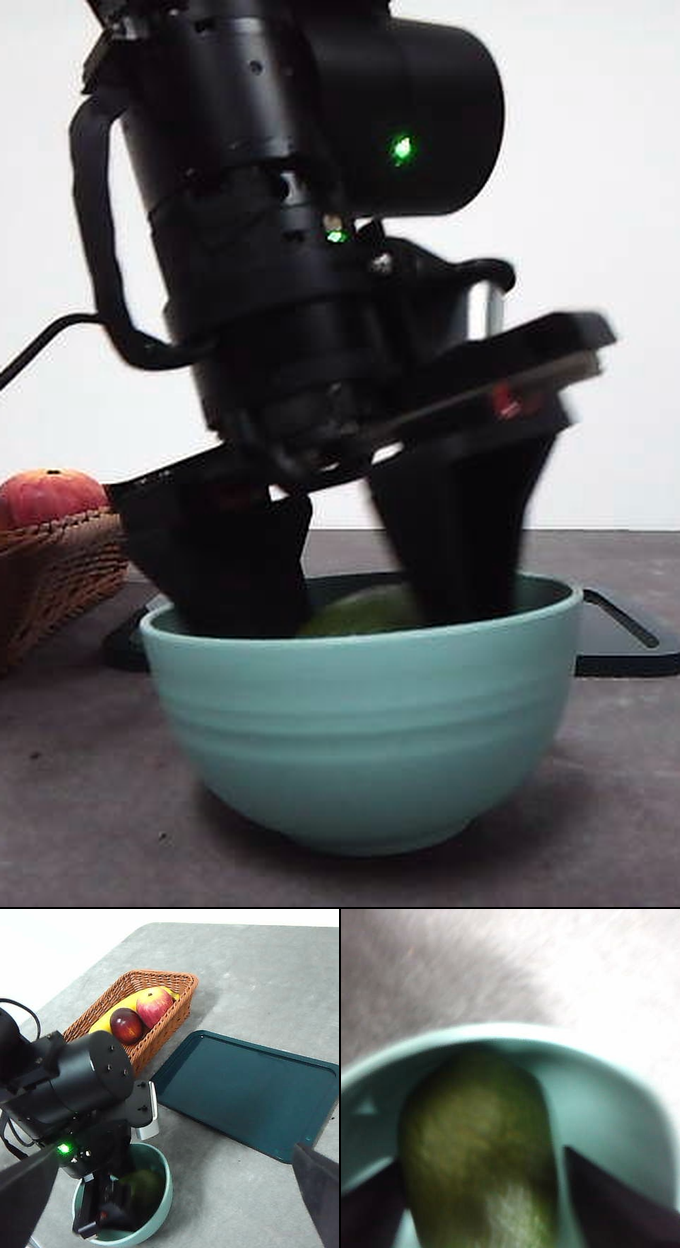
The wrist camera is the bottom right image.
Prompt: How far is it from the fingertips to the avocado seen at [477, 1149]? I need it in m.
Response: about 0.035 metres

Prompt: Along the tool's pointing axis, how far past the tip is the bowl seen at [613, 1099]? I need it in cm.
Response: about 3.9 centimetres

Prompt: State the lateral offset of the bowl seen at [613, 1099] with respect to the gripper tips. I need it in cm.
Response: right 5.9 centimetres

